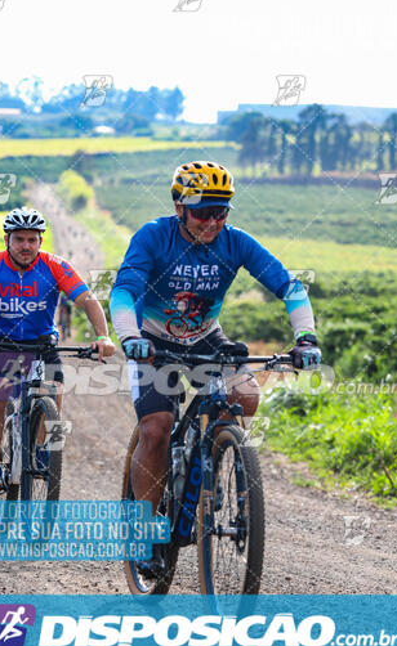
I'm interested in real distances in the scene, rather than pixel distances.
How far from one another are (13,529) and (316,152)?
155 feet

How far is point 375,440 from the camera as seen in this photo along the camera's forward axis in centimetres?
1056

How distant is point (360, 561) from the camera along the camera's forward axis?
7271 millimetres

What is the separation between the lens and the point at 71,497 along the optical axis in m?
9.51

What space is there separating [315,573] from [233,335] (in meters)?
16.2

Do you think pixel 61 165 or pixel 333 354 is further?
pixel 61 165

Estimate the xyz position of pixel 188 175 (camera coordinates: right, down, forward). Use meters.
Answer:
(-0.06, -0.85, 5.32)

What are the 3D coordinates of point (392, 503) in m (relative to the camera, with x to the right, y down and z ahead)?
(1.97, 1.84, 9.43)

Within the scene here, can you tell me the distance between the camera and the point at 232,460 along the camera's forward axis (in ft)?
15.9

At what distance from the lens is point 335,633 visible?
5.08m

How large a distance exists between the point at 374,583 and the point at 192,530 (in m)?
1.80

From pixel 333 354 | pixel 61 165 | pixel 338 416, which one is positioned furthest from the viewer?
pixel 61 165

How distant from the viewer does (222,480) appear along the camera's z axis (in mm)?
4921

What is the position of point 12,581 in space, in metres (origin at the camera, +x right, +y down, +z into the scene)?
(-1.16, 1.62, 5.79)

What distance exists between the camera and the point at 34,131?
53948 mm

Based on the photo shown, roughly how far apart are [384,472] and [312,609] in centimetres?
481

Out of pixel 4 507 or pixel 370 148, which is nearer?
pixel 4 507

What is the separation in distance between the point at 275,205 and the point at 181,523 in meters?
43.5

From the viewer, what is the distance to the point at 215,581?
496 centimetres

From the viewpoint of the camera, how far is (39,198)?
3991cm

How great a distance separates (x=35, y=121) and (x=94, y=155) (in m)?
4.67

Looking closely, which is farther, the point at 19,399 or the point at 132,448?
the point at 19,399

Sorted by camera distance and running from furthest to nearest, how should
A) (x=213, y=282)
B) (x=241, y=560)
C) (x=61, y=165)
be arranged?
(x=61, y=165)
(x=213, y=282)
(x=241, y=560)
